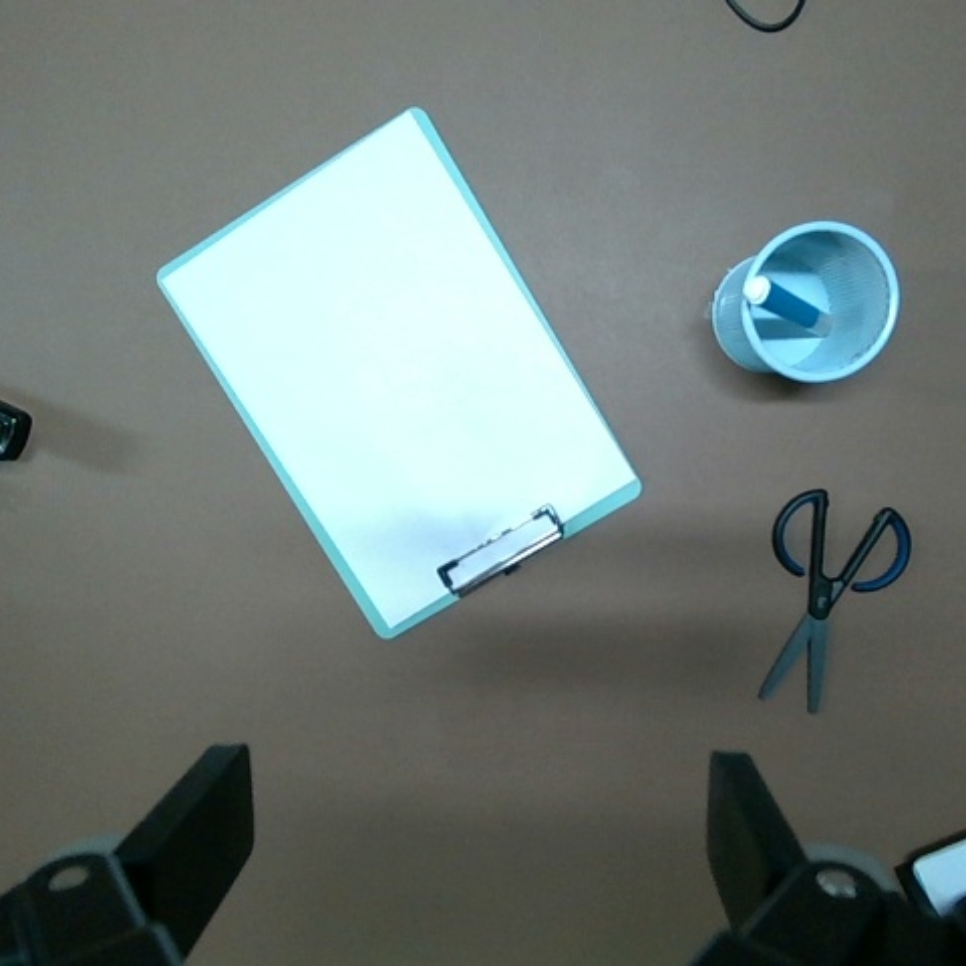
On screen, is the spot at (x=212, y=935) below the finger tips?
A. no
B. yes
B.
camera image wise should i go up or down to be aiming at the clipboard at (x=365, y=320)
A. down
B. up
B.
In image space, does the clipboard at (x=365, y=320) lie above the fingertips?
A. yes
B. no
A.
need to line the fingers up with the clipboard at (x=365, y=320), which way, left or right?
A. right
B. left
B.
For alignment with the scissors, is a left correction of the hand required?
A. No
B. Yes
A.
